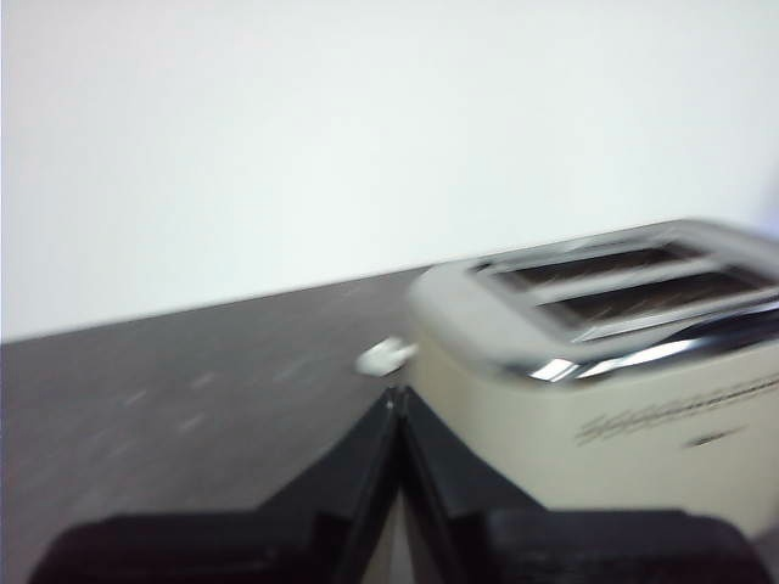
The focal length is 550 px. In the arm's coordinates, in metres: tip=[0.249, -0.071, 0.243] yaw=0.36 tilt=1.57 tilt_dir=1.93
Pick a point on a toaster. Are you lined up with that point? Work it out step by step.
Toaster: at (604, 365)
Going straight down, the gripper lands: below the image
Gap right in the image ≈ 0.093 m
Gap up in the image ≈ 0.111 m
Image right, in the arm's axes = (cos(yaw), sin(yaw)) = (cos(0.36), sin(0.36)) = (0.936, 0.352)
Image up, in the arm's axes = (-sin(yaw), cos(yaw)) = (-0.352, 0.936)
Move = gap right × image right + gap up × image up = 0.093 × (0.936, 0.352) + 0.111 × (-0.352, 0.936) = (0.048, 0.137) m
Goal = tip + move = (0.249, -0.071) + (0.048, 0.137) = (0.297, 0.066) m
Distance to move = √(0.048² + 0.137²) = 0.145 m
Lined up (within 0.02 m)? 0.145 ≥ 0.02, so no
